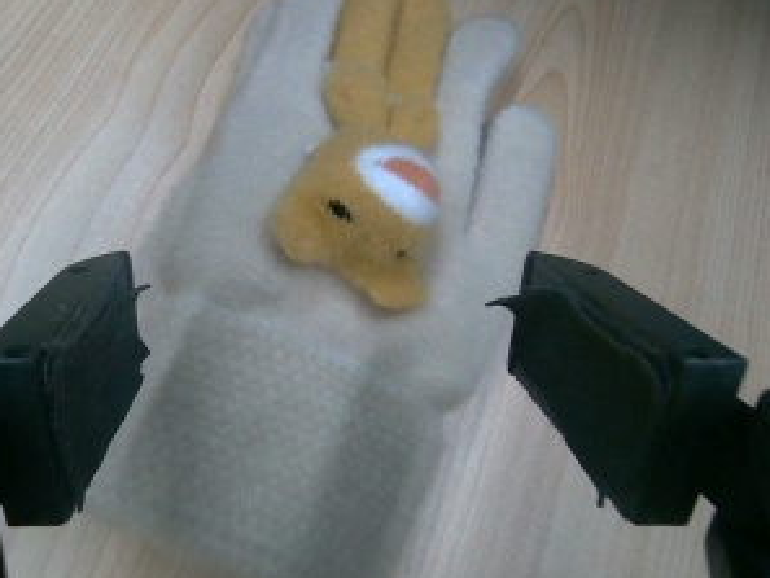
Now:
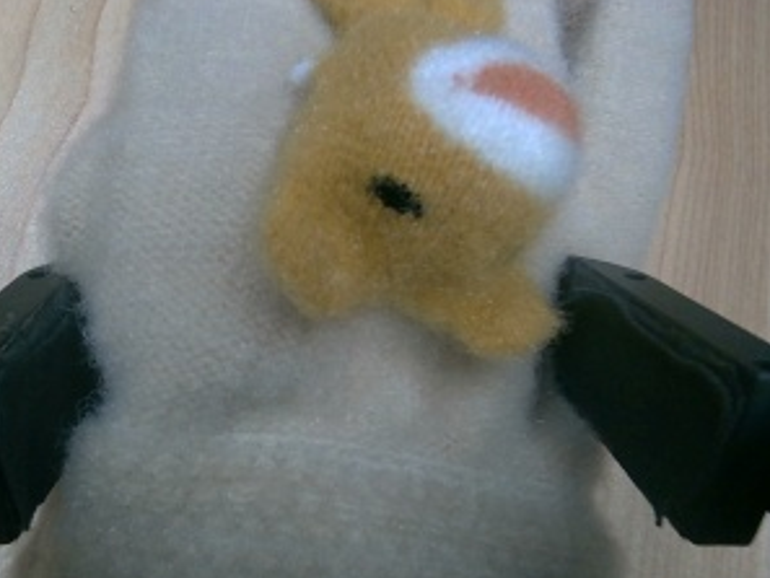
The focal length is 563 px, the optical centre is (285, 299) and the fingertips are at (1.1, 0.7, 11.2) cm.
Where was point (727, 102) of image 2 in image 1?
[595, 192]
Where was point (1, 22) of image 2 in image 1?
[137, 90]
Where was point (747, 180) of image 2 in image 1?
[600, 241]
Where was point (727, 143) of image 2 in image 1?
[591, 217]
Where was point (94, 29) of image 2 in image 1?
[195, 101]
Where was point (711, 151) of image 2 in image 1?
[580, 220]
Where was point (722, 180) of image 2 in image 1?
[583, 239]
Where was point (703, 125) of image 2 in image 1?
[577, 204]
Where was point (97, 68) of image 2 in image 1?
[194, 124]
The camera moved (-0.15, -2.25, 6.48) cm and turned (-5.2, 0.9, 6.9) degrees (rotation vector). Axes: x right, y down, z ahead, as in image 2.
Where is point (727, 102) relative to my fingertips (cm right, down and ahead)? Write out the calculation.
Match in image 1: (595, 192)
Lens distortion: small
Corrected for the turn = (595, 192) rotated by (5.2, -0.9, -6.9) degrees = (573, 102)
Parallax in x = 573 − 727 = -154 px
Pixels from centre = 573 − 285 = 288 px
Depth = (focal length × move right − pixels from centre × move ahead) ÷ parallax = (563 × (-0.15) − 288 × 6.48) ÷ (-154) = (-84.45 − 1866.24) ÷ (-154) = -1950.69 ÷ (-154) = 12.7 cm
Right of the camera = (x − centre x) × depth ÷ focal length = (727 − 285) × 12.7 ÷ 563 = 10.0 cm
Down from the camera = (y − centre y) × depth ÷ focal length = (102 − 299) × 12.7 ÷ 563 = -4.4 cm
Offset = (right, down, depth) − fingertips = (10.0, -4.4, 12.7) − (1.1, 0.7, 11.2) = (8.9, -5.1, 1.5) cm
Between the fingers? no
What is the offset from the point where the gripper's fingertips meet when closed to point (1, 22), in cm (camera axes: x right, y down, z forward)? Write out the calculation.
Match in image 1: (137, 90)
Lens distortion: small
Corrected for the turn = (137, 90) rotated by (5.2, -0.9, -6.9) degrees = (93, 50)
Parallax in x = 93 − 1 = 92 px
Pixels from centre = 93 − 285 = -192 px
Depth = (focal length × move right − pixels from centre × move ahead) ÷ parallax = (563 × (-0.15) − (-192) × 6.48) ÷ 92 = (-84.45 − (-1244.16)) ÷ 92 = 1159.71 ÷ 92 = 12.6 cm
Right of the camera = (x − centre x) × depth ÷ focal length = (1 − 285) × 12.6 ÷ 563 = -6.4 cm
Down from the camera = (y − centre y) × depth ÷ focal length = (22 − 299) × 12.6 ÷ 563 = -6.2 cm
Offset = (right, down, depth) − fingertips = (-6.4, -6.2, 12.6) − (1.1, 0.7, 11.2) = (-7.5, -6.9, 1.4) cm
Between the fingers? no
